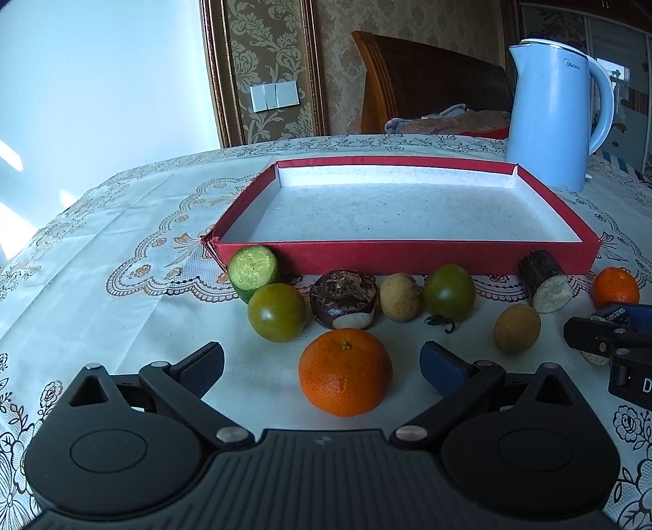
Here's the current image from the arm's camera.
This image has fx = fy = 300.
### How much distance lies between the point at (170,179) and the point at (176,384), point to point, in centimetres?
I get 51.2cm.

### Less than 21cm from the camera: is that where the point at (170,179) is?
no

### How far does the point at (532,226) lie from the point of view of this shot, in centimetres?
The depth is 25.8cm.

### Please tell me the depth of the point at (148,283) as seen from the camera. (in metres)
About 0.238m.

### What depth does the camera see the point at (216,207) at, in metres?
I'd say 0.353m.

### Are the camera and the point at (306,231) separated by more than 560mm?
no

